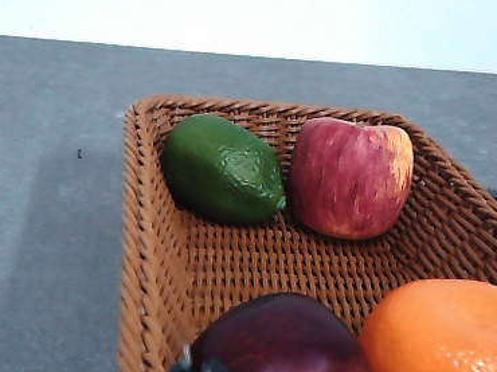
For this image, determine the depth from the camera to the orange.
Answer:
21.2 cm
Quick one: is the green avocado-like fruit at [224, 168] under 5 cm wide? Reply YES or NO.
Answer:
NO
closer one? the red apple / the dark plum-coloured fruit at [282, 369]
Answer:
the dark plum-coloured fruit
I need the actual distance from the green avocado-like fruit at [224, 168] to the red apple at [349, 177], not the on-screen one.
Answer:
7.0 cm
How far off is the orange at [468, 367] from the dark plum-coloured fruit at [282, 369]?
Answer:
6.6 cm
